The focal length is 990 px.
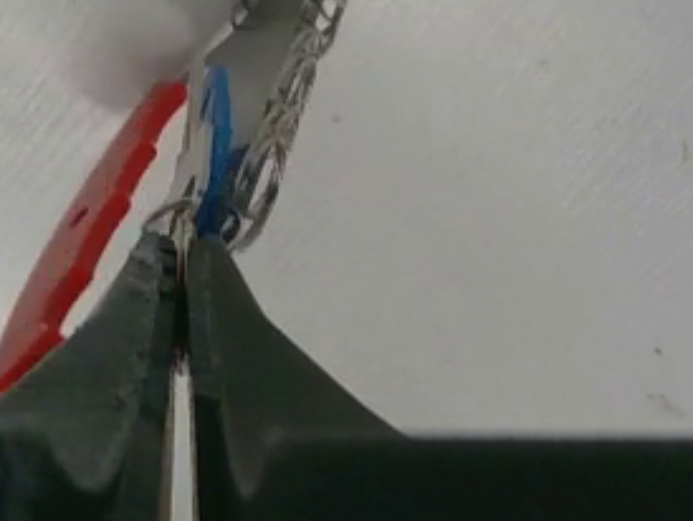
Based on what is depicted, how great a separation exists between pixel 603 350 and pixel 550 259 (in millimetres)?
43

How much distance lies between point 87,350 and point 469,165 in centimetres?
23.0

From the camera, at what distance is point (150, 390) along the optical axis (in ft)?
0.294

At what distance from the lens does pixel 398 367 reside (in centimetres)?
35.1

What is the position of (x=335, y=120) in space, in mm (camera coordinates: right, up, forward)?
(-4, 43, 299)

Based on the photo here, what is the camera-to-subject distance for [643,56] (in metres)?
0.301

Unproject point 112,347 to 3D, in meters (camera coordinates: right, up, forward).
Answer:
(-0.023, -0.009, 0.096)

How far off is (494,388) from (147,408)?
285 millimetres

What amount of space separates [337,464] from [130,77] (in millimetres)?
264

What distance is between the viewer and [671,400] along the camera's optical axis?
0.372 m

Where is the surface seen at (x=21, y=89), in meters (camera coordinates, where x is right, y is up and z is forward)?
(-0.097, 0.050, 0.281)

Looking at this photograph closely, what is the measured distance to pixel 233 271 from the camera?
0.414 ft

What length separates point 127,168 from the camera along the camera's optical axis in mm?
252

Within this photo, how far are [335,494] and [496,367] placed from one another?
327 millimetres

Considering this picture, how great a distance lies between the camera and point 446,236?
1.069 feet

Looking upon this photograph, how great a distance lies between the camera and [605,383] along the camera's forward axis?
364 millimetres

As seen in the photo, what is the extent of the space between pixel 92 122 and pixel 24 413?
222 mm

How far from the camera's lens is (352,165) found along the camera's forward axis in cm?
30.8
